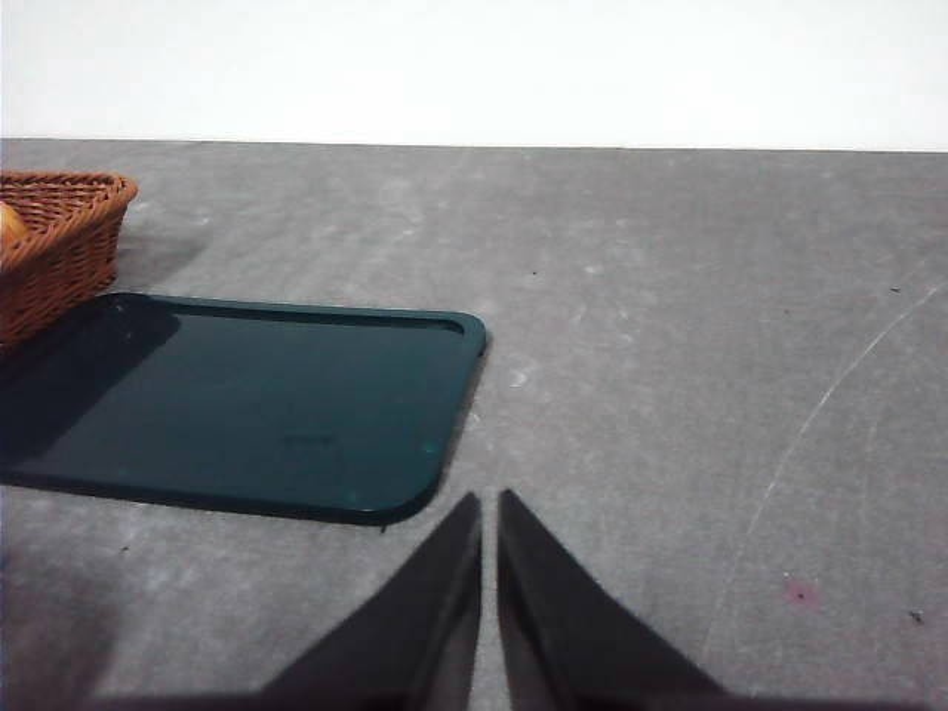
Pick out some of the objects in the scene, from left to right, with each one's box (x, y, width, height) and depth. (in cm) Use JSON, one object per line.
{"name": "brown wicker basket", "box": [0, 172, 138, 179], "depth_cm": 41.8}
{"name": "dark green tray", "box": [0, 293, 486, 231], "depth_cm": 33.2}
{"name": "orange fruit", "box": [0, 201, 28, 48], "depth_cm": 40.4}

